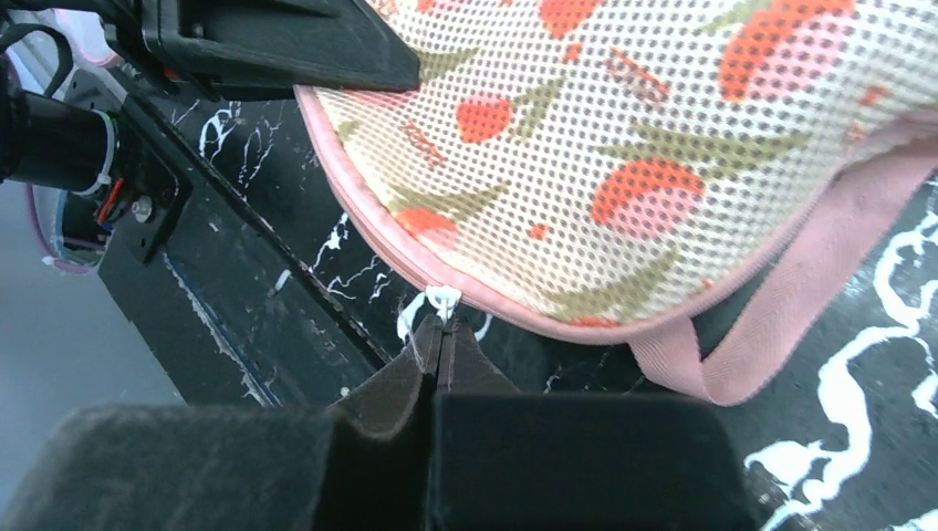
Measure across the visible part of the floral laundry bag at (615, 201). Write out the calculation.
Real span ≈ 17.4 cm
Edge pixels: (341, 201), (905, 201)
Apparent span = 905 - 341 = 564 px
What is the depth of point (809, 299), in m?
0.154
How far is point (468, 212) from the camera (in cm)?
14.8
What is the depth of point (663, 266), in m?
0.125
